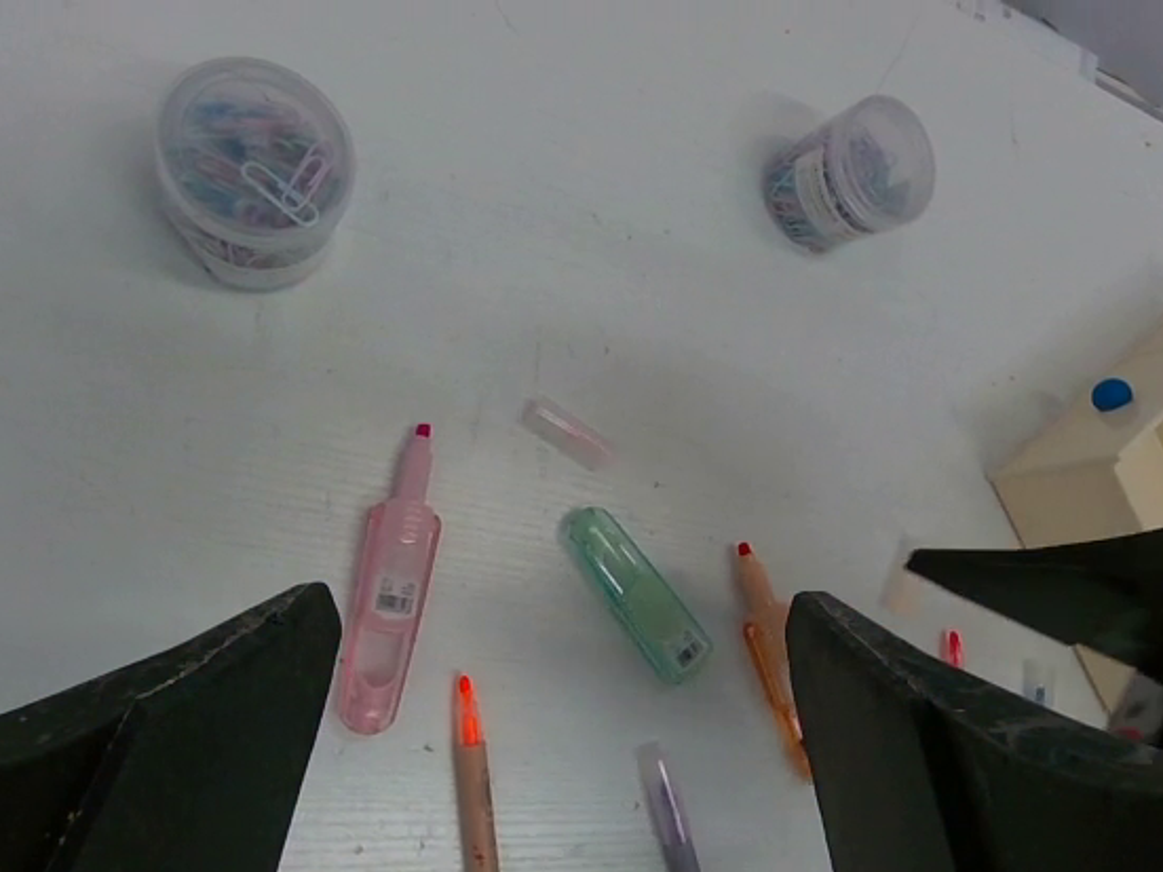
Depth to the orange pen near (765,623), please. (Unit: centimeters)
37.6 cm or so.

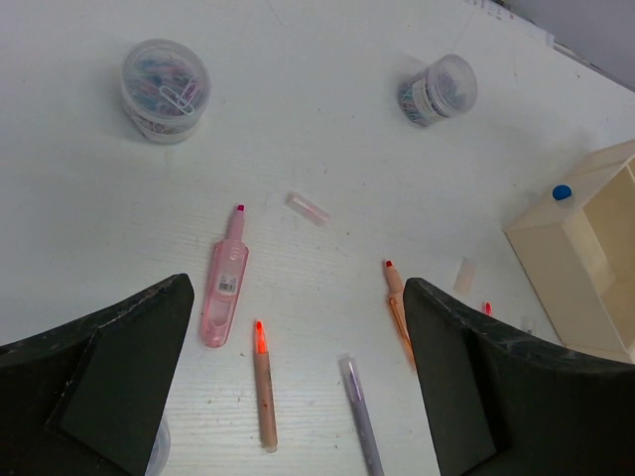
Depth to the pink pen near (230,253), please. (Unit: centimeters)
31.5 cm or so.

